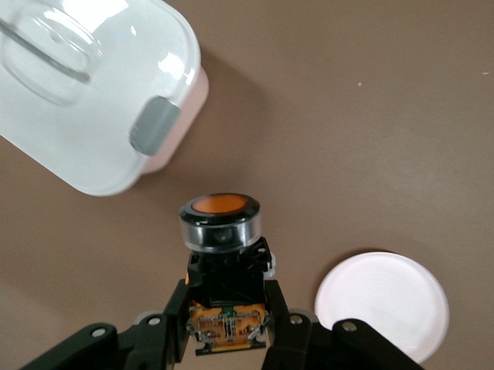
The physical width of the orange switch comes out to 0.034 metres.
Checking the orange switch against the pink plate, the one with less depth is the orange switch.
